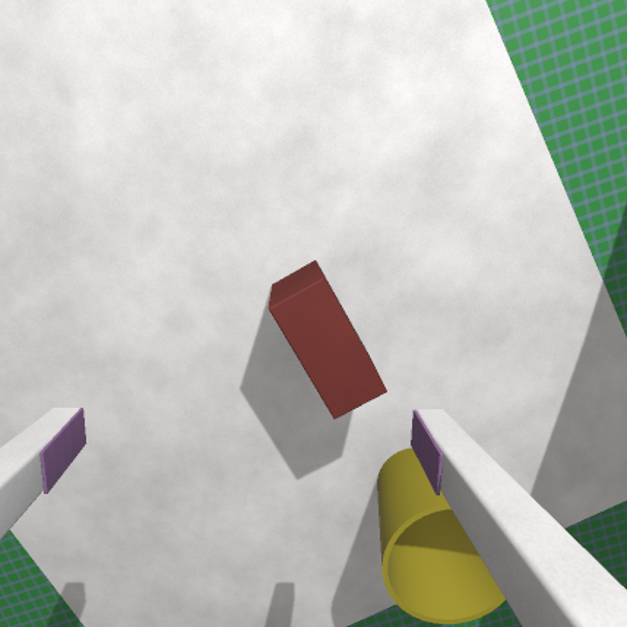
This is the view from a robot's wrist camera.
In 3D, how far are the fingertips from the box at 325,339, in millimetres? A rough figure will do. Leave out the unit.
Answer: 103
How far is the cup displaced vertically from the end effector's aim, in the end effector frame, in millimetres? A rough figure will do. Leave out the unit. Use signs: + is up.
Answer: -148
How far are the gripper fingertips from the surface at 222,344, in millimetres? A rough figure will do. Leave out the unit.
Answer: 171
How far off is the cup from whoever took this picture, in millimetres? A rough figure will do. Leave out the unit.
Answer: 327
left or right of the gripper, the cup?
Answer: right
